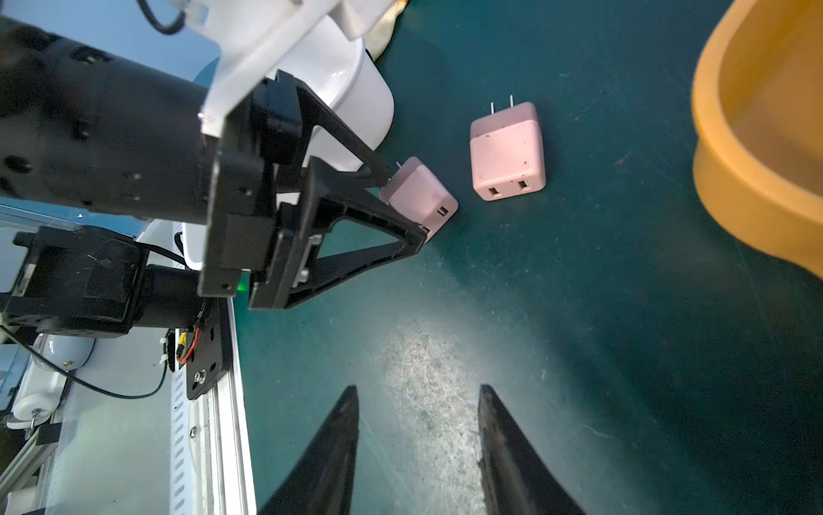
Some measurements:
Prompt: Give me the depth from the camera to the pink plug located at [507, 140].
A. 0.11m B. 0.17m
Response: B.

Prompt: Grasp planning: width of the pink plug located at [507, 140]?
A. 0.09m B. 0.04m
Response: B.

